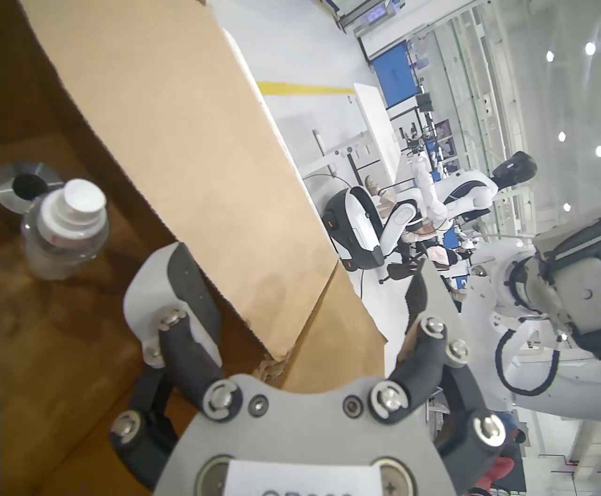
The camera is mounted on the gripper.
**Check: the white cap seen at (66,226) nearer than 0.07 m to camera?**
Nope.

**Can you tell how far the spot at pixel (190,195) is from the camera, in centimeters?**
11.7 cm.

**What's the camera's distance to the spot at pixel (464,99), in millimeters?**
5752 mm.

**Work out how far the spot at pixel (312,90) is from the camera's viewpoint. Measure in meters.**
2.449 m.

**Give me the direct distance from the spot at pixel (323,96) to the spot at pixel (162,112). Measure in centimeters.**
311.1 cm.

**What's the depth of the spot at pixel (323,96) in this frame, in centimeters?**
265.7 cm.

